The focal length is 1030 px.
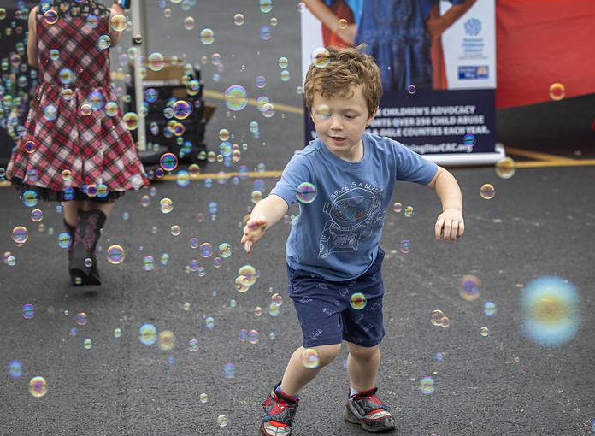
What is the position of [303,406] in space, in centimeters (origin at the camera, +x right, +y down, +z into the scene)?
(2, 69, 375)

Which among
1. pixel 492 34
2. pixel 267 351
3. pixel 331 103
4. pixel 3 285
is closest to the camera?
pixel 331 103

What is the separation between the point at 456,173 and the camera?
292 inches

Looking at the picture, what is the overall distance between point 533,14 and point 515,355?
13.8 ft

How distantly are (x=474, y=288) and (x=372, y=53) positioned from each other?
118 inches

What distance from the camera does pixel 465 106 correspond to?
7.58 metres

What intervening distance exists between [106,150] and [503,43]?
3.82 m

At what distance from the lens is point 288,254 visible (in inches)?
133

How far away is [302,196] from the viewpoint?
3.15m

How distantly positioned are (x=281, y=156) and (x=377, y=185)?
461 cm

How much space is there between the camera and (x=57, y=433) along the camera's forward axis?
3.53 m

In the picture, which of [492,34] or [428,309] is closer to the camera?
[428,309]

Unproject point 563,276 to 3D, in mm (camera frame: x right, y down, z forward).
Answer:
(1334, 293, 5144)

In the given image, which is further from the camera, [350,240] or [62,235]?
[62,235]

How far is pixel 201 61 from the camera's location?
1164cm

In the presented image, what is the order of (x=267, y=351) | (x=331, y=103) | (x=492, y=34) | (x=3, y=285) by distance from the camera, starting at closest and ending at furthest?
(x=331, y=103)
(x=267, y=351)
(x=3, y=285)
(x=492, y=34)

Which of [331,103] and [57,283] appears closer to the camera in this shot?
[331,103]

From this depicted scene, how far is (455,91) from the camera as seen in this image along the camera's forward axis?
7568 mm

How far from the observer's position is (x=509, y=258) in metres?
5.45

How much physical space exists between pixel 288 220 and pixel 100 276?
1.34 metres

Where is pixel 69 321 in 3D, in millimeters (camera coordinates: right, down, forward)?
(-1022, 466, 4631)

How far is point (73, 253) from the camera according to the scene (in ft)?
16.5

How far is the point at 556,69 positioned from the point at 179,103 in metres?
3.79
